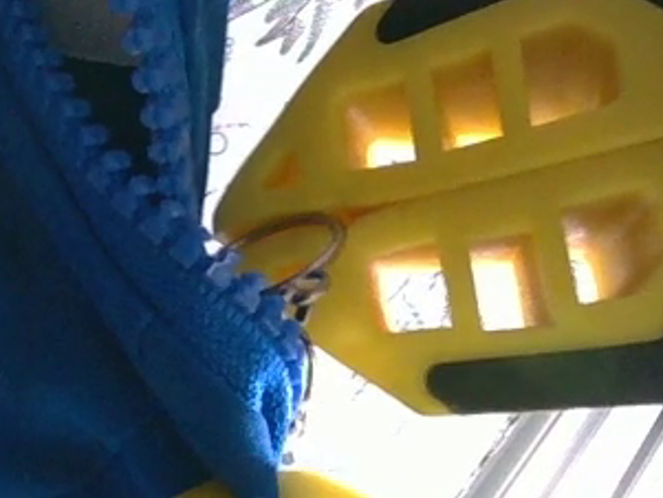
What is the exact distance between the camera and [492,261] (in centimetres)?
9.9

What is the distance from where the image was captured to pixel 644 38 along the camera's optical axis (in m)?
0.09

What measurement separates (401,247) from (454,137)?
0.01 m

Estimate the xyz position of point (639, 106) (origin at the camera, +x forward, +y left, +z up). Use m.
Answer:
(0.088, -0.031, 0.014)

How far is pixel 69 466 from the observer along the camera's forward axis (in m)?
0.12

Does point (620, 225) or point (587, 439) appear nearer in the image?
point (620, 225)

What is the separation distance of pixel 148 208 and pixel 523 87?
0.04 m

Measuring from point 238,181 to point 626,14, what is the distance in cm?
5.1

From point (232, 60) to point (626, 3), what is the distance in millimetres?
135

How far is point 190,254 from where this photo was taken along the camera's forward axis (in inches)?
3.69

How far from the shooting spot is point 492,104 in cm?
10.2

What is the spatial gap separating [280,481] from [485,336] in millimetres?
27

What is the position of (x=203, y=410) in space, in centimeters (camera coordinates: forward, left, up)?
(9.1, 1.4, -1.7)

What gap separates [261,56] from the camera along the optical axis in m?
0.22

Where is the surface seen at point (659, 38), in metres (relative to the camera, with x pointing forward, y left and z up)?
(0.088, -0.033, 0.021)

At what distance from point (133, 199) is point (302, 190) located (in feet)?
0.07

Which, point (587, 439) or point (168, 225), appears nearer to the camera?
point (168, 225)

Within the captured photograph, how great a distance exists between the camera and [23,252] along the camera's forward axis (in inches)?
5.08

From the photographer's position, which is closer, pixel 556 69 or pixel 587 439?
pixel 556 69

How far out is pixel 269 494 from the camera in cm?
8.5

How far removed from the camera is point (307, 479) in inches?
3.58
